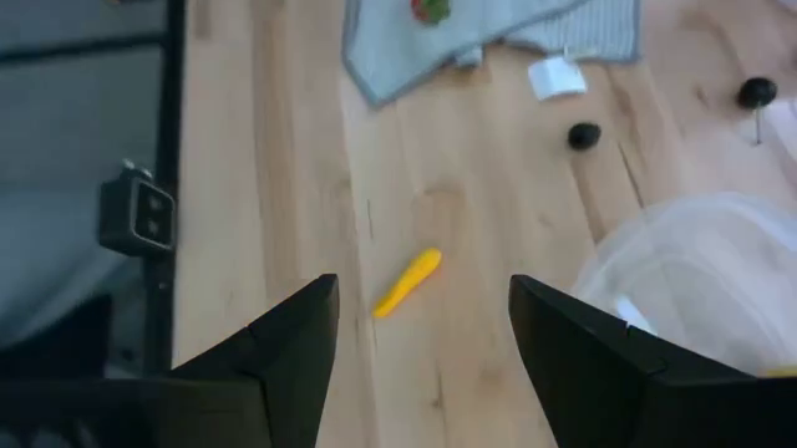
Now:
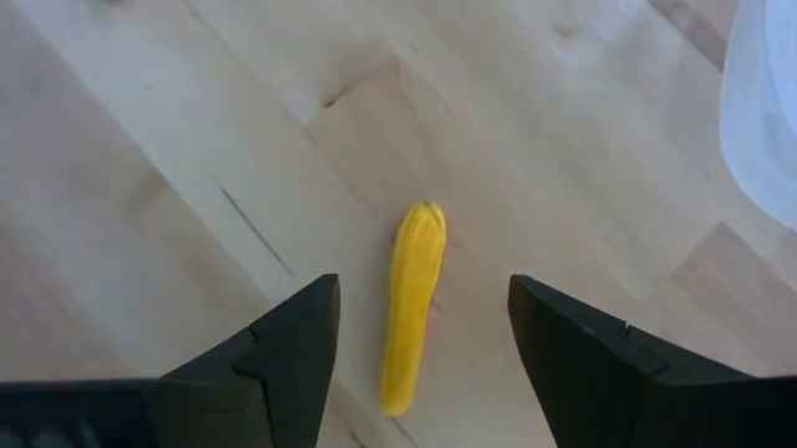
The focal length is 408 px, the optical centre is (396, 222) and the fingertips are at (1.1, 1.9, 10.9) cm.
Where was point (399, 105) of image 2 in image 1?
[453, 209]
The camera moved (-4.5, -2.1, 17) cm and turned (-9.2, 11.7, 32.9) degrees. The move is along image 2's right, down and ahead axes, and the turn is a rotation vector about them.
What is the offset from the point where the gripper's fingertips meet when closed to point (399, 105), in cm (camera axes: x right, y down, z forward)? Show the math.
Match in image 1: (453, 209)
Lens distortion: small
Without the rotation = (453, 209) rotated by (9.2, -11.7, -32.9) degrees = (339, 140)
Parallax in x = 339 - 399 = -60 px
Pixels from centre = 339 - 396 = -57 px
Depth = (focal length * move right - pixels from centre * move ahead) / parallax = (408 * (-4.5) - (-57) * 17) / (-60) = (-1836 - (-969)) / (-60) = -867 / (-60) = 14.4 cm
Right of the camera = (x - centre x) * depth / focal length = (399 - 396) * 14.4 / 408 = 0.1 cm
Down from the camera = (y - centre y) * depth / focal length = (105 - 222) * 14.4 / 408 = -4.1 cm
Offset = (right, down, depth) - fingertips = (0.1, -4.1, 14.4) - (1.1, 1.9, 10.9) = (-1.0, -6.0, 3.5) cm
Between the fingers? no
